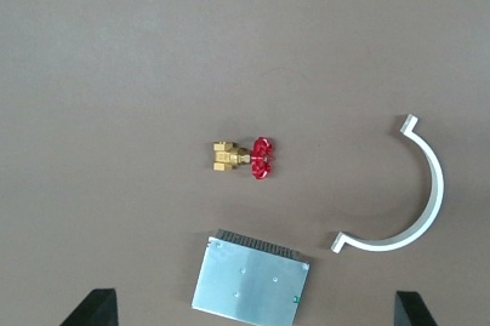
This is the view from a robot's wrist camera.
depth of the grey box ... 59.1 centimetres
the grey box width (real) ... 13.0 centimetres
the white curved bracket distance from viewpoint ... 59.3 centimetres
